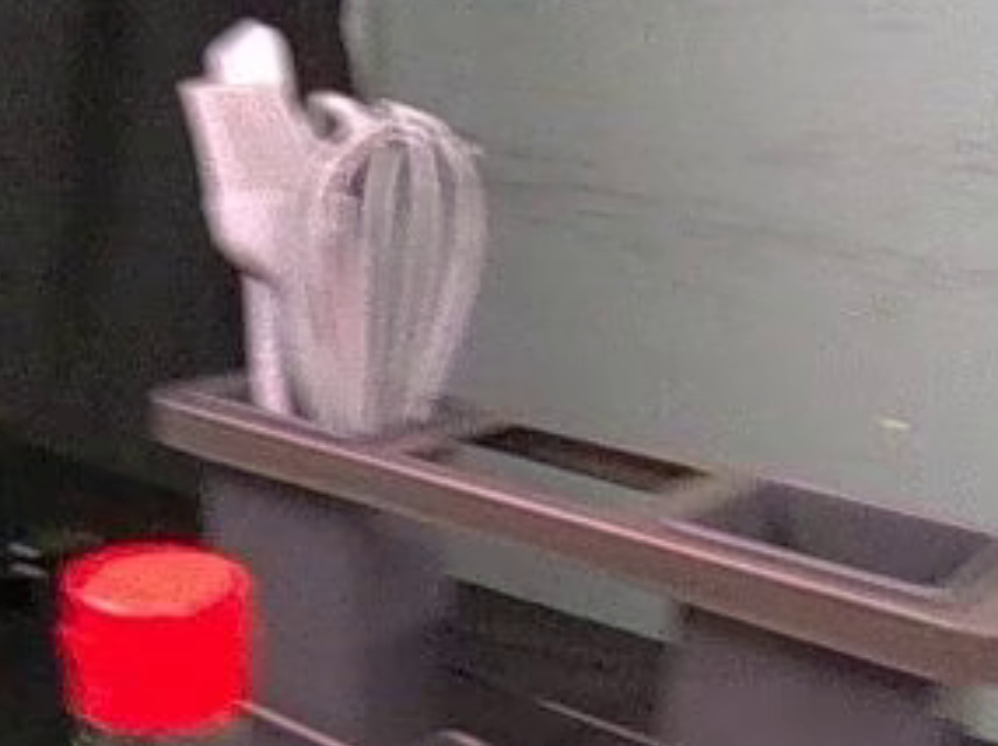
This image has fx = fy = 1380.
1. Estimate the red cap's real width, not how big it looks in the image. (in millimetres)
About 31 mm
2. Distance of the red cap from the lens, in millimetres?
About 217 mm
